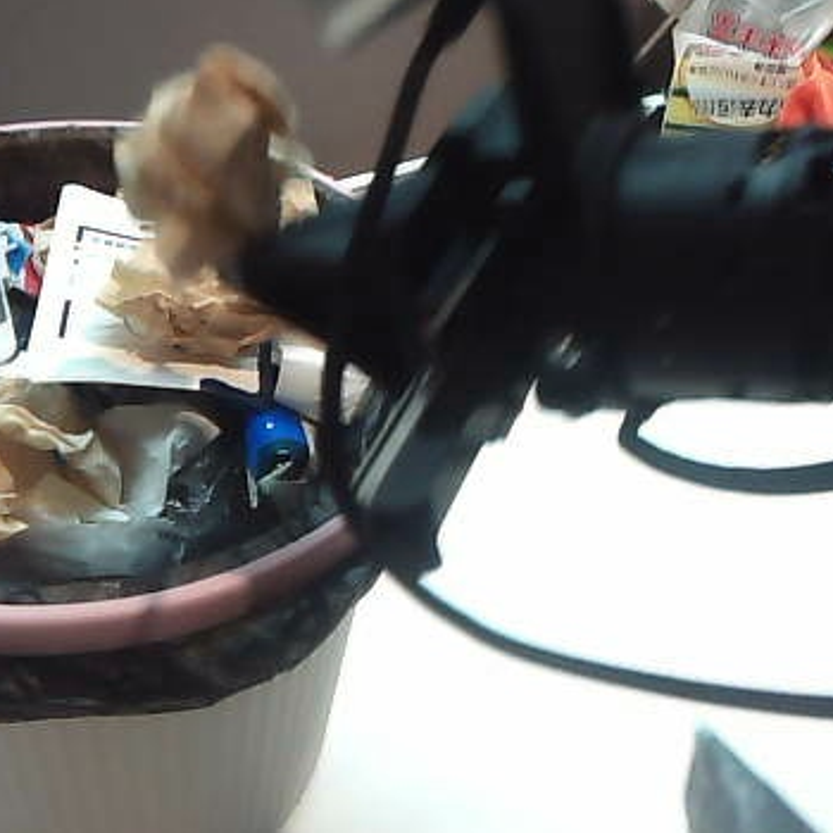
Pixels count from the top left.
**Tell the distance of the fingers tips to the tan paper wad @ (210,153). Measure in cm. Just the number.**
18.4

